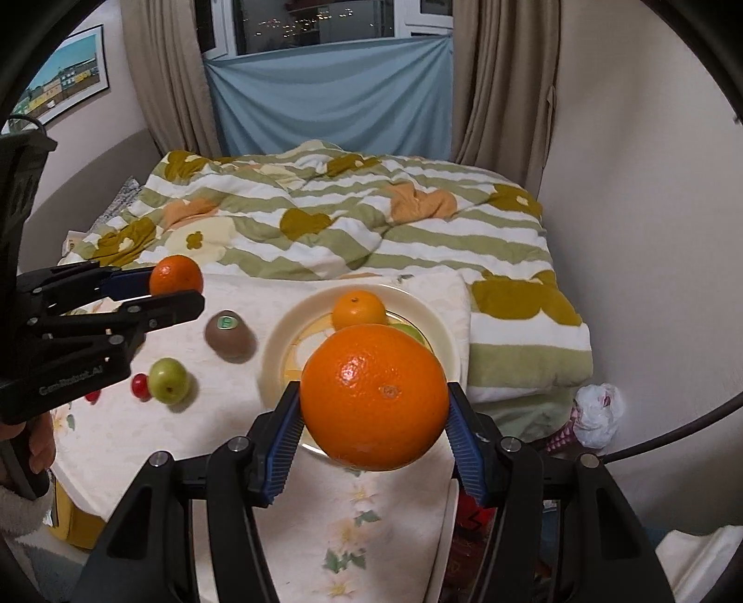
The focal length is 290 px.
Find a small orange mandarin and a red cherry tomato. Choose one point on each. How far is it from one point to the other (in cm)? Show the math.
Small orange mandarin: at (358, 308), depth ~ 28.3 cm
Red cherry tomato: at (139, 386), depth ~ 25.9 cm
Gap across the image ~ 29.2 cm
Depth gap = 28.3 - 25.9 = 2.4 cm
Straight-line distance = sqrt(gap across the image**2 + depth gap**2) = sqrt(29.2**2 + 2.4**2) = 29.3 cm
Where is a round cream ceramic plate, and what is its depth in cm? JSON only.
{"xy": [278, 352], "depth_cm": 29.3}
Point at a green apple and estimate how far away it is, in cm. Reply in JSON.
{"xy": [167, 380], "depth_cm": 24.5}
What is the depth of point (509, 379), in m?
0.43
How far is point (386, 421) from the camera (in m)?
0.09
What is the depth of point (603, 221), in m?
0.58
